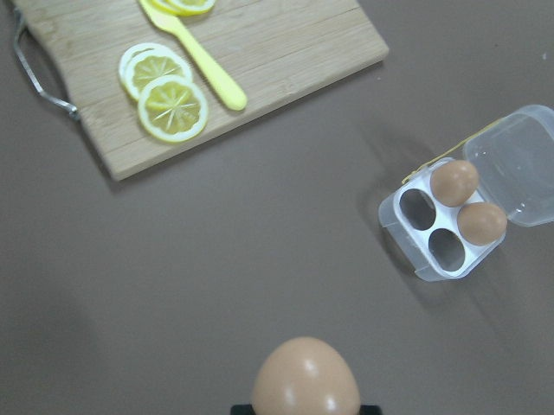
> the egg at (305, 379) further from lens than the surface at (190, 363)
No.
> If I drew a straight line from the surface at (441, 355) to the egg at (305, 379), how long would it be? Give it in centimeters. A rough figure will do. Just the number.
29
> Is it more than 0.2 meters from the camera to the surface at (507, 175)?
Yes.
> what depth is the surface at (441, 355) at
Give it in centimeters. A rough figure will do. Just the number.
38
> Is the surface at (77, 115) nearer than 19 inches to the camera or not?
Yes.
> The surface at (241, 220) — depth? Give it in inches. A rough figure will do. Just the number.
14
